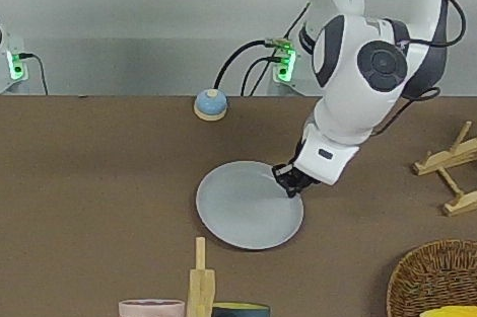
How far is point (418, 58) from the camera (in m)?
0.867
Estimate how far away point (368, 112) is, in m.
0.825
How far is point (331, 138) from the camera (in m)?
0.893
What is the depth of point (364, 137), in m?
0.890
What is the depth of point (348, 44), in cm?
84.5
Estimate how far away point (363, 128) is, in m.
0.859
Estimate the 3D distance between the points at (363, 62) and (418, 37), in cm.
13.6
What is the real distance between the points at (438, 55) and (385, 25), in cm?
8.5
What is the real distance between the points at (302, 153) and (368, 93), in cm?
13.8
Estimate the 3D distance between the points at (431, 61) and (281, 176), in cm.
28.0
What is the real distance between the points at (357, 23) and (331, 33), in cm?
3.7
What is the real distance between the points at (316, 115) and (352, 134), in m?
0.061
